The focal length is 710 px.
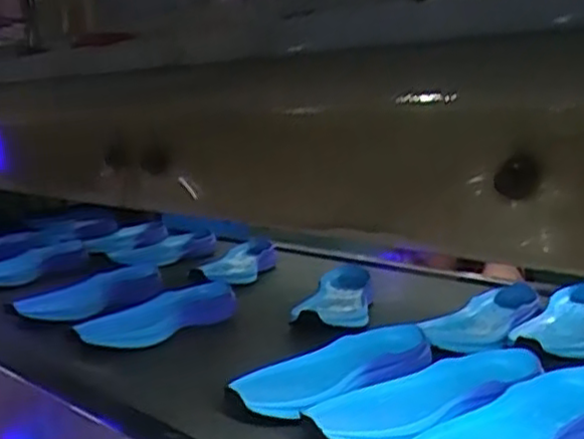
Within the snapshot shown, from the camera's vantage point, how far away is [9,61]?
56.3cm

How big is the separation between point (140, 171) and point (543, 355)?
0.573 m

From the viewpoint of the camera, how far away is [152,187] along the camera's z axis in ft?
1.240

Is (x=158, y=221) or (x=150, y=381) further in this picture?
(x=158, y=221)

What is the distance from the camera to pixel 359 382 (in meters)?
0.710

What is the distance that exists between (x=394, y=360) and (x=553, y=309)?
12.68 inches

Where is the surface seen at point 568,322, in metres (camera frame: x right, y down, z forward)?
(0.359, 0.135, 0.923)

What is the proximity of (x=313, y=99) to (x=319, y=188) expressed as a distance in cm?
6.7

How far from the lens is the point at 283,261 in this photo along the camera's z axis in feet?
4.596

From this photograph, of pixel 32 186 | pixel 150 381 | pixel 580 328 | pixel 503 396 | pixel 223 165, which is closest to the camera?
pixel 223 165

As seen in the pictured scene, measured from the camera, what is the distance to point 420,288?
1210 millimetres

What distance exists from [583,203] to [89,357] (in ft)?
2.397

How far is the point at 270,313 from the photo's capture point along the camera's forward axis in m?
1.030

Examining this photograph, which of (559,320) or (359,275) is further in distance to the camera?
(359,275)

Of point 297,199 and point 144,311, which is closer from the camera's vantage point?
point 297,199

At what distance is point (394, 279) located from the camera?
1.225 metres

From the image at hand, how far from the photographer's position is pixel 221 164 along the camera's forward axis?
360 mm

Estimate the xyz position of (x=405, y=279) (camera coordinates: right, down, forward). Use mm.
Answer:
(197, 105, 1233)

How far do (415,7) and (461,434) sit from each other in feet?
1.353

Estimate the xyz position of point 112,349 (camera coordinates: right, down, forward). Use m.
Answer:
(-0.222, 0.160, 0.876)

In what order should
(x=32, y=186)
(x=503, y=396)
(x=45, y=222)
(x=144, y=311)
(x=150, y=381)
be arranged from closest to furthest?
(x=32, y=186) → (x=503, y=396) → (x=150, y=381) → (x=144, y=311) → (x=45, y=222)

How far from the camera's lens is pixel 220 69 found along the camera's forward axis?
1.184ft

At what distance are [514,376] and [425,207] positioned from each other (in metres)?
0.313
